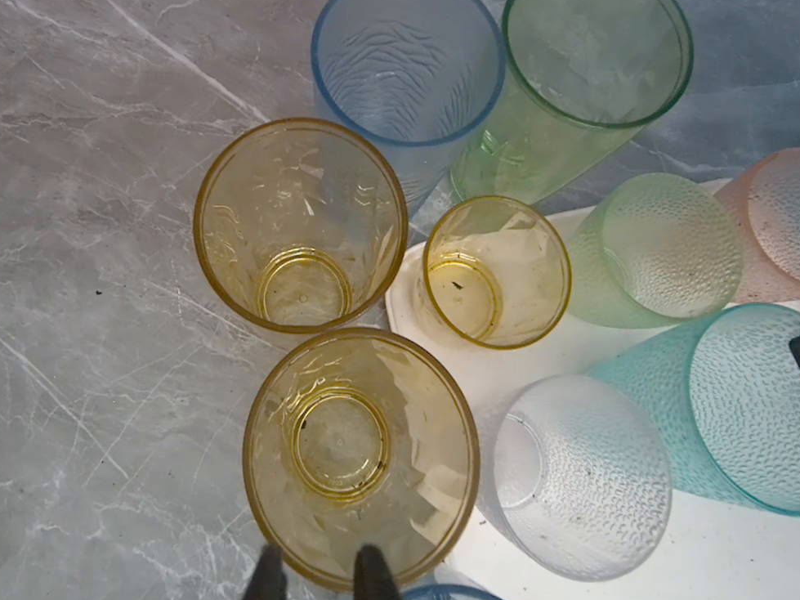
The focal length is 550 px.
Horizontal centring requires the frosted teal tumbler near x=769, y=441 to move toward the left.
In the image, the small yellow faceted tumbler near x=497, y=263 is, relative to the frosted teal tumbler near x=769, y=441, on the left.
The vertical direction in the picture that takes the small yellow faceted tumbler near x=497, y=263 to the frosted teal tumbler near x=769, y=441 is down.
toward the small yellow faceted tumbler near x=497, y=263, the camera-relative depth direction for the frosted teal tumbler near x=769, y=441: farther
